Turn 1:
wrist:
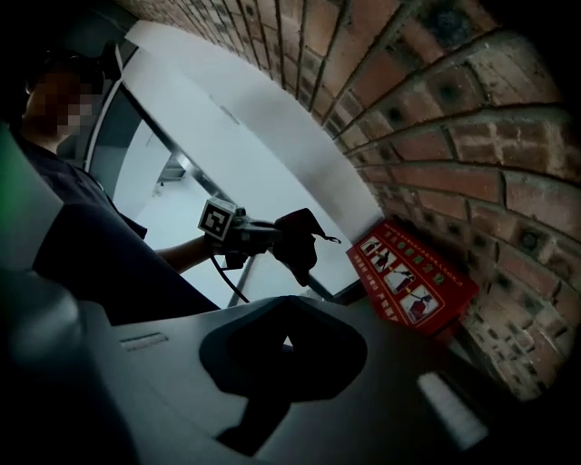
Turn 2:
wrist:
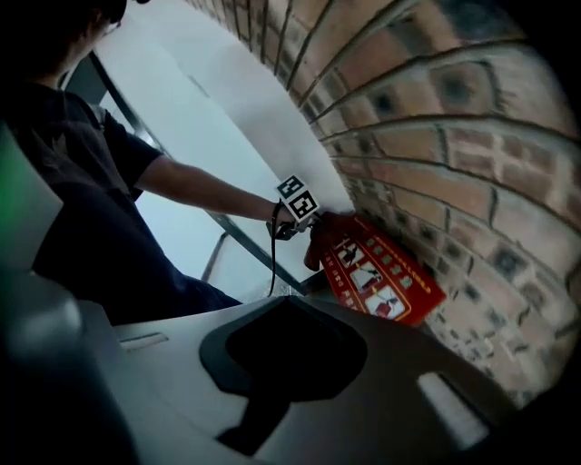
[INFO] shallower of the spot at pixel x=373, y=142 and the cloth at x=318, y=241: spot at pixel x=373, y=142
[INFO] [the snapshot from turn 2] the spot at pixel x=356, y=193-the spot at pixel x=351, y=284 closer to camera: spot at pixel x=351, y=284
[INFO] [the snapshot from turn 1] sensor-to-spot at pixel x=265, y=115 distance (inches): 15.3
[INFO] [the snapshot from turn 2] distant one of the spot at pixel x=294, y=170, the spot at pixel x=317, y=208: spot at pixel x=294, y=170
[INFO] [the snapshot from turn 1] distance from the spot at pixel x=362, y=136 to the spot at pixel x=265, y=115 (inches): 13.3
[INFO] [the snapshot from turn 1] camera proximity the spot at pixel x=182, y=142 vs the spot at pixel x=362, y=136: spot at pixel x=362, y=136
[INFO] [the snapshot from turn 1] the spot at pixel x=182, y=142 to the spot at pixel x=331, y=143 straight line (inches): 29.8
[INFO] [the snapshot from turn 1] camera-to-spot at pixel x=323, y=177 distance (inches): 17.9
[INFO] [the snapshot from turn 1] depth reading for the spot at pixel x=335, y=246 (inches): 29.5
